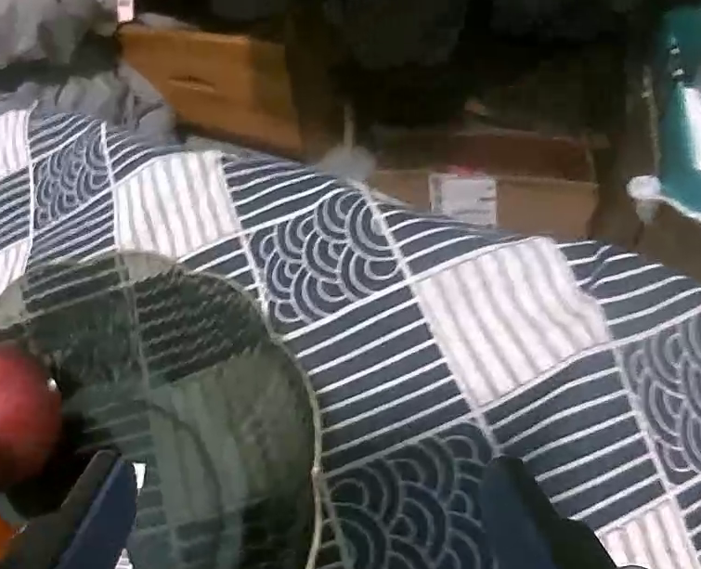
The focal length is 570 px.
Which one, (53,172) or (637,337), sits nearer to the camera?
(637,337)

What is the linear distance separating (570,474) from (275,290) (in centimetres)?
17.0

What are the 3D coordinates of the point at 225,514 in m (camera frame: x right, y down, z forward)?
(-0.054, 0.101, 0.234)

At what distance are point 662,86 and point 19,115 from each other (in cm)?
54.2

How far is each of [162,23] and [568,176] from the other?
640 mm

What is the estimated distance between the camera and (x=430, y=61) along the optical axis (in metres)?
0.489

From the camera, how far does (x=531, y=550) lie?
0.261ft

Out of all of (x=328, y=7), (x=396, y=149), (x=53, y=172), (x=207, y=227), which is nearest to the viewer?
(x=207, y=227)

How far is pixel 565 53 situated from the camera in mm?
531

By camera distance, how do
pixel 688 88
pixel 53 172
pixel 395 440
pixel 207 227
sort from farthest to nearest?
pixel 688 88 > pixel 53 172 > pixel 207 227 > pixel 395 440

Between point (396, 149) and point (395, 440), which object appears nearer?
point (395, 440)

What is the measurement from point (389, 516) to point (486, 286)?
0.113 m

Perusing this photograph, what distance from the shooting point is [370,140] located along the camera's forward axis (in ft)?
2.753

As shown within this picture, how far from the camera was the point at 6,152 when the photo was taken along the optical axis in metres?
0.384

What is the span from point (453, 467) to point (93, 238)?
245 millimetres

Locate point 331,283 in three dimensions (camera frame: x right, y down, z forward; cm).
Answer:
(-1.0, -0.1, 28.5)

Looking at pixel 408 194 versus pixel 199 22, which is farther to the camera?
pixel 199 22

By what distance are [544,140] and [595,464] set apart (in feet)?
1.751

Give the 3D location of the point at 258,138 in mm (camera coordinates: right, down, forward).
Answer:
(-139, -225, 856)

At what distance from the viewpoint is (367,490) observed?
0.228 m

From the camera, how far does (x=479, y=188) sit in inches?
24.56

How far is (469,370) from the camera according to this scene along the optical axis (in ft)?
0.814

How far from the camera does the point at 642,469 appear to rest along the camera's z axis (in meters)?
0.216
